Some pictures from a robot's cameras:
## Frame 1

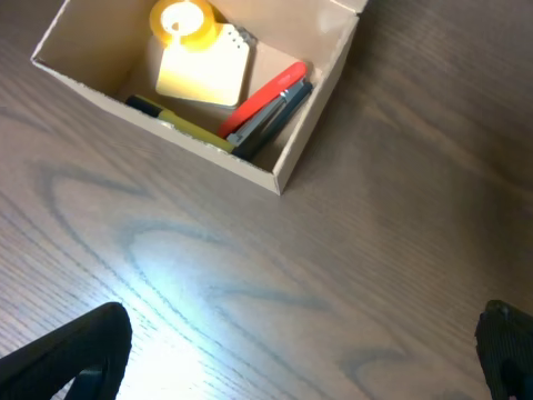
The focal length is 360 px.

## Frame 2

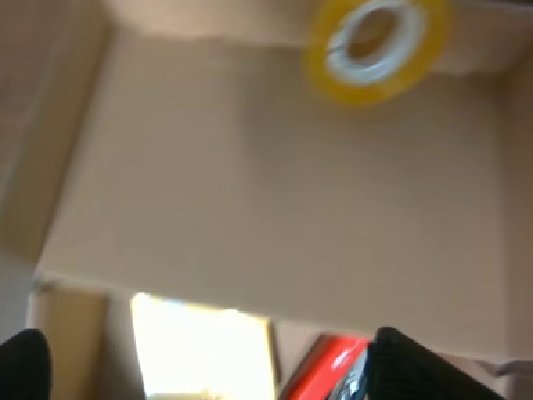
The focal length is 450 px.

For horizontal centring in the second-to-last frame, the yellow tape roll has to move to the right.
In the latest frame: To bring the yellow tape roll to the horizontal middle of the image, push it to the left.
